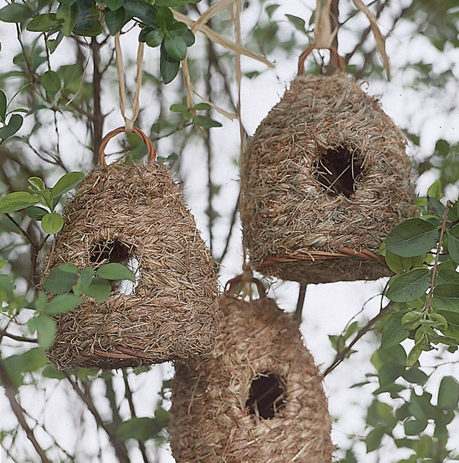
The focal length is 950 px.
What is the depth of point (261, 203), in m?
0.69
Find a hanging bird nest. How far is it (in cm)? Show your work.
Position in the image: (158, 259)
Endpoints: (121, 129), (142, 364)
Apparent size = sqrt((142 - 121)**2 + (364 - 129)**2) = 236 px
Physical size ~ 15.8 cm
Depth = focal length * physical size / apparent size = 950 * 15.8 / 236 = 63.6 cm
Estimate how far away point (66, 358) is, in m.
0.62
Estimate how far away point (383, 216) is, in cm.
66.6
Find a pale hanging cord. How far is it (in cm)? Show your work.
Position in the image: (122, 83)
Endpoints: (119, 32), (130, 132)
Apparent size = sqrt((130 - 119)**2 + (132 - 32)**2) = 101 px
Physical size ~ 7.2 cm
Depth = focal length * physical size / apparent size = 950 * 7.2 / 101 = 67.7 cm
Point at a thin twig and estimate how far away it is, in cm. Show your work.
Position in the image: (437, 254)
Endpoints: (427, 309), (449, 199)
Apparent size = sqrt((449 - 427)**2 + (309 - 199)**2) = 112 px
Physical size ~ 7.2 cm
Depth = focal length * physical size / apparent size = 950 * 7.2 / 112 = 61.1 cm
